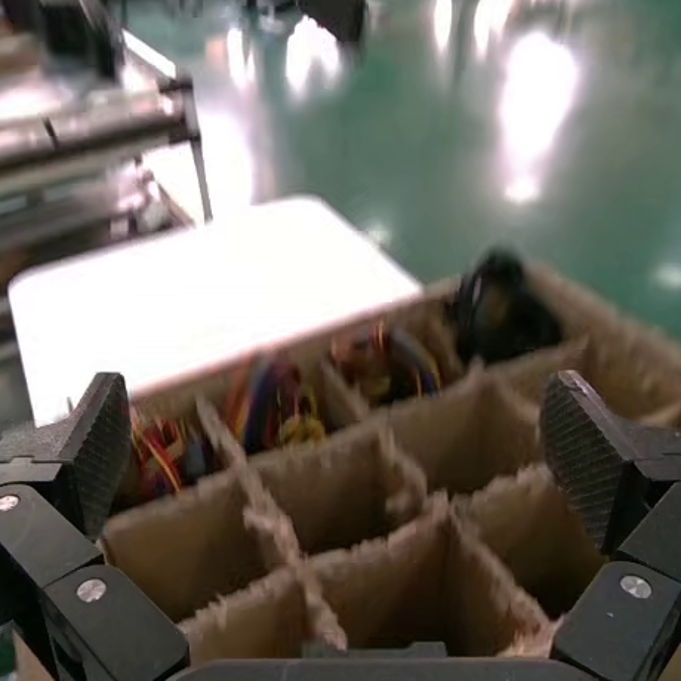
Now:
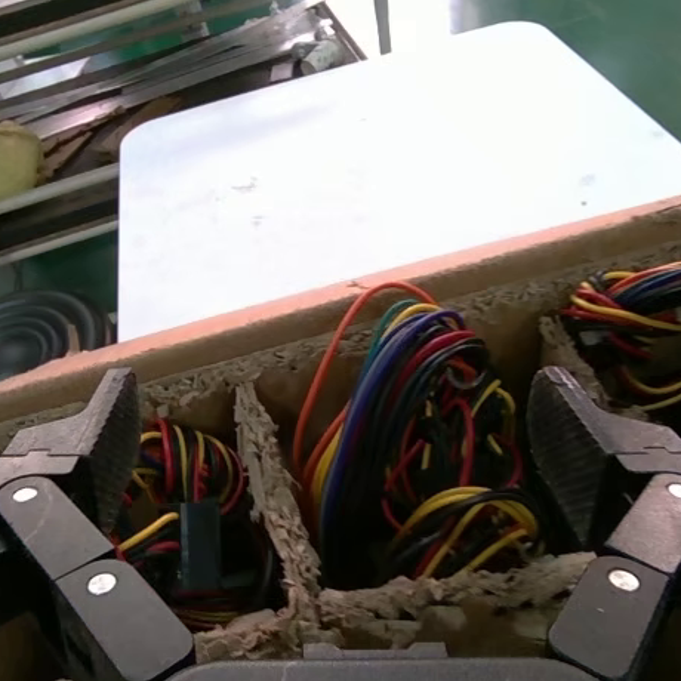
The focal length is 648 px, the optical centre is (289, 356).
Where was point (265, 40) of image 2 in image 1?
[102, 202]
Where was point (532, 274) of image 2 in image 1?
[315, 342]
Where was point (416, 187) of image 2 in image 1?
[247, 313]
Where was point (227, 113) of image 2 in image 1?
[96, 265]
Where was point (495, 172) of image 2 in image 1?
[299, 301]
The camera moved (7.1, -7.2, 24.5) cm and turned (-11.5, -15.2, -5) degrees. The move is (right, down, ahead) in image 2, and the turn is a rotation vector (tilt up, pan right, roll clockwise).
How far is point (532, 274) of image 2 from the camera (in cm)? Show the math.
Same point in image 1: (315, 342)
Lens distortion: small
With the camera's turn undone = (315, 342) rotated by (11.5, 15.2, 5) degrees = (504, 215)
Parallax in y = 215 - 274 = -59 px
Pixels from centre = 215 - 356 = -141 px
Depth = (focal length * move down - pixels from centre * move ahead) / parallax = (648 * (-7.2) - (-141) * 24.5) / (-59) = (-4665.6 - (-3454.5)) / (-59) = -1211.1 / (-59) = 20.5 cm
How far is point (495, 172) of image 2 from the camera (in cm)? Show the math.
Same point in image 1: (299, 301)
Lens distortion: small
With the camera's turn undone = (299, 301) rotated by (11.5, 15.2, 5) degrees = (491, 169)
Parallax in x = 491 - 495 = -4 px, too small to triangulate
Estimated depth: about 67.2 cm
